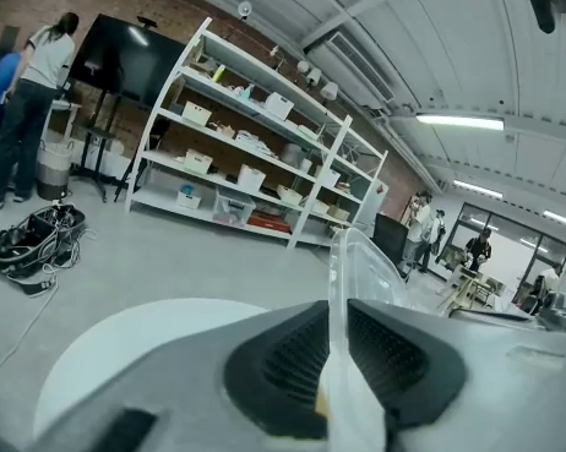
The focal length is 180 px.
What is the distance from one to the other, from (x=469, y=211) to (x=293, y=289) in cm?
656.2

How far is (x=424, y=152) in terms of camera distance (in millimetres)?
3762

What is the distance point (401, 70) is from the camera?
1778 millimetres

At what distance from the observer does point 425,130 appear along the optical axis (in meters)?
2.832

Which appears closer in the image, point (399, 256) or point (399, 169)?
point (399, 256)

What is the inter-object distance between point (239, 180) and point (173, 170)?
3.306 ft

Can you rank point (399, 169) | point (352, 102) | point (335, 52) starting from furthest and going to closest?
1. point (399, 169)
2. point (352, 102)
3. point (335, 52)

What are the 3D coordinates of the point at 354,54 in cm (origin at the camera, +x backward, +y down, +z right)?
(-176.3, -231.9, 82.2)

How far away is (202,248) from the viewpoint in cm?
196.7

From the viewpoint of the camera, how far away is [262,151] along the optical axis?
2225mm

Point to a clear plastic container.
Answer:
(362, 268)

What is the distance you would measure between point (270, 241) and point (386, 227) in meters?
1.655

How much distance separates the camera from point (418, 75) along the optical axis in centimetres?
165.7

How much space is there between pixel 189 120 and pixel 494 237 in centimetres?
773.1

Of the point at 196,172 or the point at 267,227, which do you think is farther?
the point at 267,227

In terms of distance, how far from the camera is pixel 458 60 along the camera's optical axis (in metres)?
1.005

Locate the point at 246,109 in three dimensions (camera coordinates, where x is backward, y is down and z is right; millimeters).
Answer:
(-2114, -1431, -513)

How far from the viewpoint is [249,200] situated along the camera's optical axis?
2.421 meters
